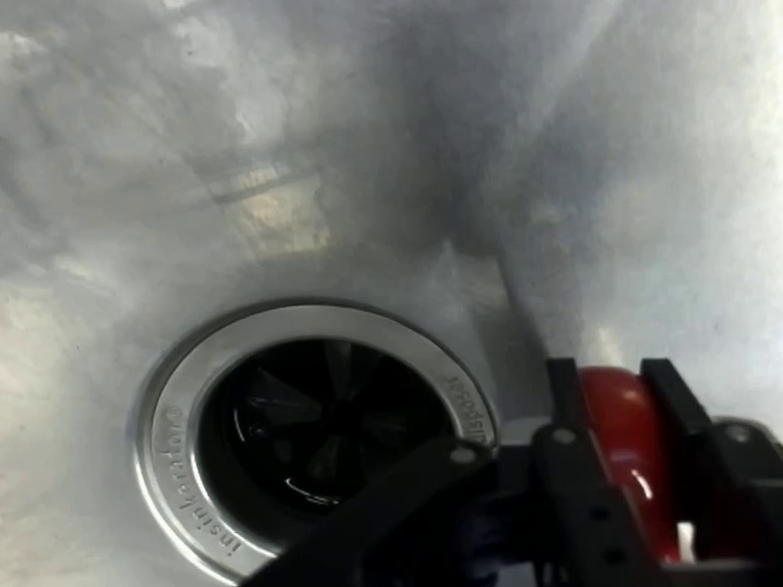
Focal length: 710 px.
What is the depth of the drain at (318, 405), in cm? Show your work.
Actual size ≈ 11.0 cm
Edges: (148, 495), (436, 344)
Size in the image = √((436 − 148)² + (495 − 344)²) = 325 px
Distance = focal length × actual size ÷ size in the image = 710 × 11.0 ÷ 325 = 24.0 cm
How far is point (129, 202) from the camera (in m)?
0.195
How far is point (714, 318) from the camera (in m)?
0.218
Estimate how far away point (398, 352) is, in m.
0.221
